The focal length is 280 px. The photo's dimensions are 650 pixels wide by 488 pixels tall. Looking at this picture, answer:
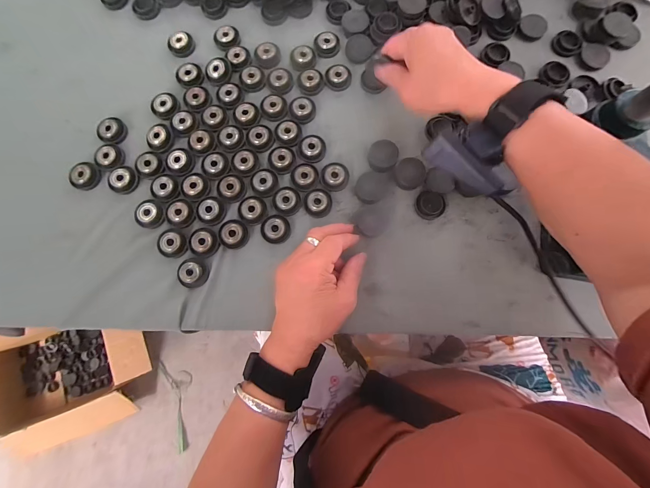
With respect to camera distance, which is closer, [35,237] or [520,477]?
[520,477]

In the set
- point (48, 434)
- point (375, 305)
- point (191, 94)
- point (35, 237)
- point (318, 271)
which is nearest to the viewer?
point (318, 271)

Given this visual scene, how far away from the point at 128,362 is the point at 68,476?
0.456 m

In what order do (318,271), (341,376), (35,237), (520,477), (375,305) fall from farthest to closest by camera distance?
1. (35,237)
2. (341,376)
3. (375,305)
4. (318,271)
5. (520,477)

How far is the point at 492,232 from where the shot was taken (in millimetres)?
309

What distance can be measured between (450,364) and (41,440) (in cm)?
124.4

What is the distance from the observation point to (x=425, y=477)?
18.5cm

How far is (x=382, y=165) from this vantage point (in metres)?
0.319

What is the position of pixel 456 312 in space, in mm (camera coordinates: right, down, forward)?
(138, 73, 297)

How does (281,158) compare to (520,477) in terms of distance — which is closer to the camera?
(520,477)

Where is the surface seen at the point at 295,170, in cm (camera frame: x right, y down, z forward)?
(-3.3, -8.3, 31.9)

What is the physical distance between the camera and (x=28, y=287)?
0.644 meters

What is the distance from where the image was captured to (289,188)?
315 millimetres

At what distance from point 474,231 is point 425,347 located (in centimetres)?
19.1

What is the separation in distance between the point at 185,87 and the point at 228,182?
0.140m

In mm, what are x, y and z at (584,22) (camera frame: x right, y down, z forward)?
(320, -272, 348)

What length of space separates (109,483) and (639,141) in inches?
57.24

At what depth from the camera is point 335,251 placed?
0.261m

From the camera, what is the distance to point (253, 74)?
13.43 inches

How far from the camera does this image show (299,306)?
9.77 inches

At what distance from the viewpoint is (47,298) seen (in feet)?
2.373

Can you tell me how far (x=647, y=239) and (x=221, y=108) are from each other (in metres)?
0.396

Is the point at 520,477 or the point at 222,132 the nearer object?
the point at 520,477
